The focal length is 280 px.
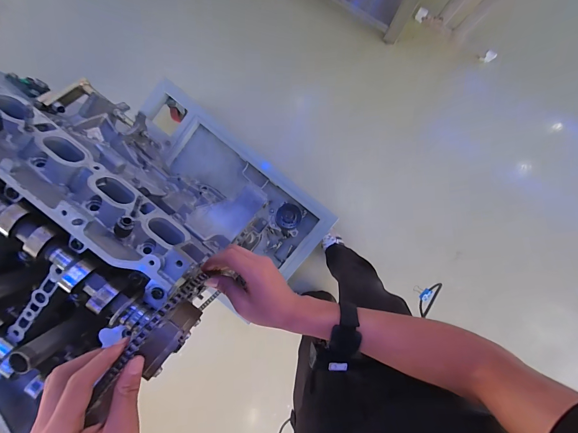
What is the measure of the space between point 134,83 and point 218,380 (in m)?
1.83

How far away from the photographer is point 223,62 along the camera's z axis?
1722mm

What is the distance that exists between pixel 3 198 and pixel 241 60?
1.73m

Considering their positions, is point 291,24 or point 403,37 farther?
point 291,24

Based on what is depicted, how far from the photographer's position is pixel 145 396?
1.54 meters

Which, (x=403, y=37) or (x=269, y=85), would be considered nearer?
(x=403, y=37)

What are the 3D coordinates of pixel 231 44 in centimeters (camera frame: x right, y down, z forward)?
(-35.1, -104.2, 167.9)

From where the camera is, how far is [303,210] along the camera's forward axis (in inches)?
44.95

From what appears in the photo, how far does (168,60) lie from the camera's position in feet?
5.28

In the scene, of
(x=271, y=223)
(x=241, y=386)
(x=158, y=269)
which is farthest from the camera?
(x=241, y=386)

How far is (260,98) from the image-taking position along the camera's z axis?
1.86 meters

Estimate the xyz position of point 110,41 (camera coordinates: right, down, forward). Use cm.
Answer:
(-92.9, -91.2, 144.5)

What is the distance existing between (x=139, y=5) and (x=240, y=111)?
2.419 ft

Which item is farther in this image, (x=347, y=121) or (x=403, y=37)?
(x=347, y=121)

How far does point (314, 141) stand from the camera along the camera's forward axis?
1.90 m

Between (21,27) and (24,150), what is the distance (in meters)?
1.53

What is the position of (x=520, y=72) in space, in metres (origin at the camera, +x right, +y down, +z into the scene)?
(0.925, -0.575, 1.110)

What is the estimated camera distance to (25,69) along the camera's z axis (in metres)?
1.34

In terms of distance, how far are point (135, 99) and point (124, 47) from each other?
0.26 m

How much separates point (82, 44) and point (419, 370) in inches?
75.90

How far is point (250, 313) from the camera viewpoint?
1.096 feet

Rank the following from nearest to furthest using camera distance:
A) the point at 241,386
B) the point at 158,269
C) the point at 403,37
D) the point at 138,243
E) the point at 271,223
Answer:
the point at 158,269, the point at 138,243, the point at 271,223, the point at 403,37, the point at 241,386

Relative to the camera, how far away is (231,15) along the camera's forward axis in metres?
1.59
